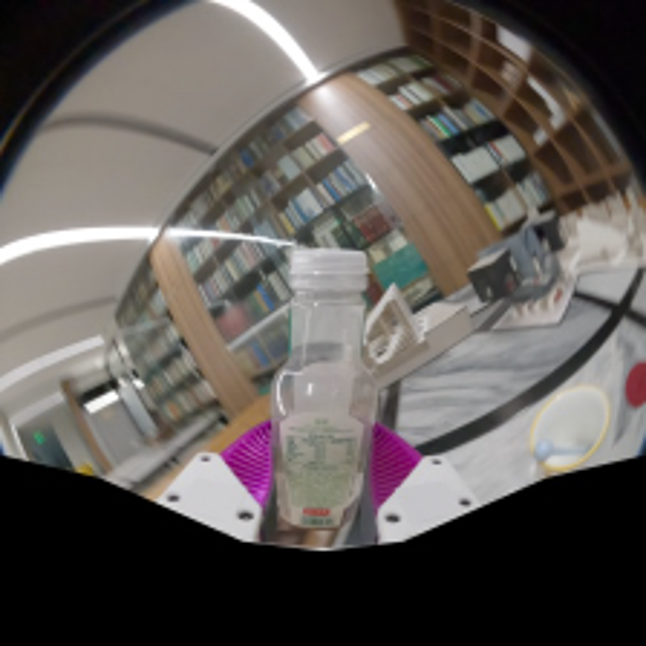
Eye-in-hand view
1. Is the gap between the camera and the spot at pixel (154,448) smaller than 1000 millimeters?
no
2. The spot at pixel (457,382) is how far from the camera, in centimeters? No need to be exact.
50 centimeters
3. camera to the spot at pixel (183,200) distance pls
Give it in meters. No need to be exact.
2.63 meters
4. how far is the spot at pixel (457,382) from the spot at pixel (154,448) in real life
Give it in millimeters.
3154 millimeters
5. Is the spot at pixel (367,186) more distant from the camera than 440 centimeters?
no
